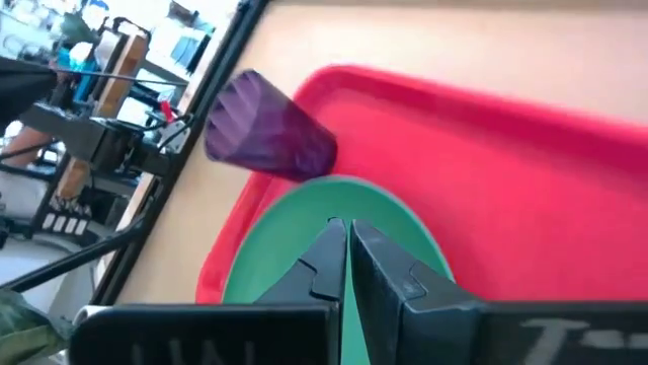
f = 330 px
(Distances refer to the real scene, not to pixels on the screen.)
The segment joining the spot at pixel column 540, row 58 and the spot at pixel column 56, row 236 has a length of 79.7 inches.
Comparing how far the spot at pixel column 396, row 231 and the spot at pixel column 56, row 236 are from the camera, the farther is the spot at pixel column 56, row 236.
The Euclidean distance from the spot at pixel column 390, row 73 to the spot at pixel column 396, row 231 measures 6.6 inches.
